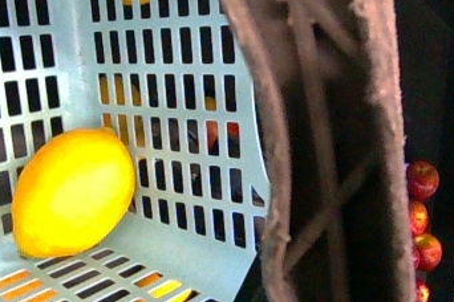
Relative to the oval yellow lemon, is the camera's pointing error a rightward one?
Yes
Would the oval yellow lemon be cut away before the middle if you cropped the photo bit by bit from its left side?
Yes
